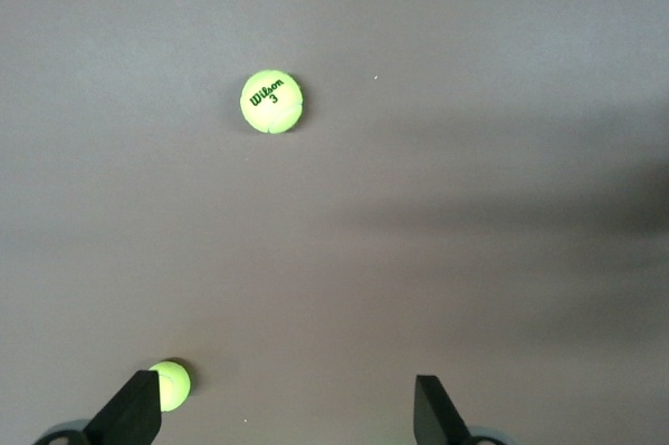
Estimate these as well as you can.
Question: I'm aiming for the ball at <270, 102>: left or right from here?
A. left
B. right
Answer: A. left

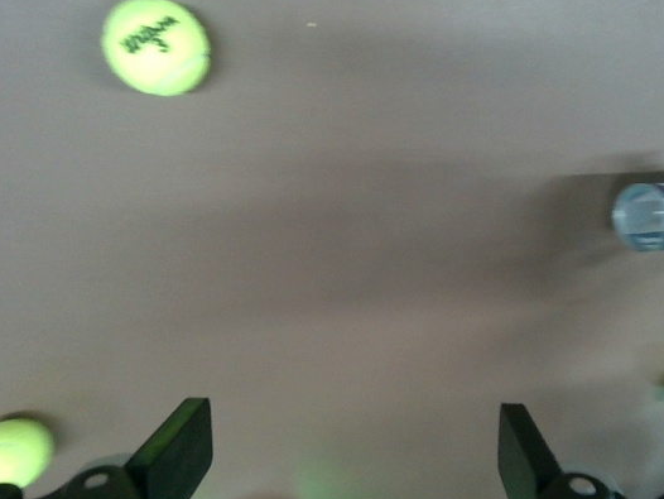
Question: I'm aiming for the ball at <157, 49>: left or right from here?
A. right
B. left
Answer: B. left

